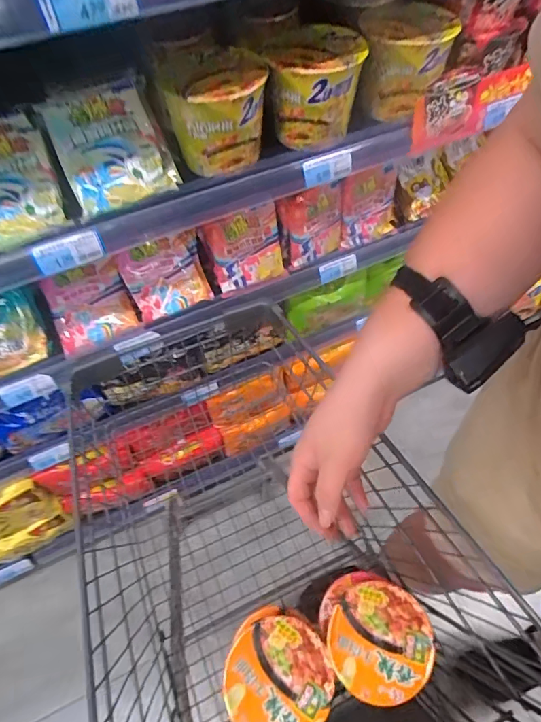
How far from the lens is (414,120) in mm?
690

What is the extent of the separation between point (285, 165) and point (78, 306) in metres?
0.39

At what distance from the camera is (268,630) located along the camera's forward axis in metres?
0.59

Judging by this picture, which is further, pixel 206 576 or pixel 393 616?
pixel 206 576

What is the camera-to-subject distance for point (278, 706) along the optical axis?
0.56 metres

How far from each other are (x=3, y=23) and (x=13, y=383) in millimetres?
492

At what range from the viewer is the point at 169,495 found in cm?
115.5

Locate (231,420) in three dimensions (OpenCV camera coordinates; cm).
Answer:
(-9.4, 14.3, 111.5)

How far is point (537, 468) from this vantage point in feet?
1.38

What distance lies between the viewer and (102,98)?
577 millimetres

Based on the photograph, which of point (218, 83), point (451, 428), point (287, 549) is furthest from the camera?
point (451, 428)

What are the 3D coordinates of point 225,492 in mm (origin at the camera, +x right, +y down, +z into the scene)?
(-112, 325, 1151)

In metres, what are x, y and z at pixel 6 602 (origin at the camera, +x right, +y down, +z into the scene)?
(-0.674, 0.616, 1.187)

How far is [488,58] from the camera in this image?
0.67 meters

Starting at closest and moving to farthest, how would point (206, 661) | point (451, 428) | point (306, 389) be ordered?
point (206, 661)
point (306, 389)
point (451, 428)

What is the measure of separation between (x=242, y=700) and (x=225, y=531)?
0.31 m

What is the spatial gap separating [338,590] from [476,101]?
2.509 ft

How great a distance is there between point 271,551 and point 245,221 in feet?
1.87

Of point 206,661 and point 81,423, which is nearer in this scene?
point 206,661

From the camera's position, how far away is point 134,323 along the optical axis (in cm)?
77.8

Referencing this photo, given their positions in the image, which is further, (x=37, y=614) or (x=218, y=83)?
(x=37, y=614)

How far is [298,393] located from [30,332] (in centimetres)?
63.9

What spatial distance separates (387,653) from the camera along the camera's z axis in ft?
1.91
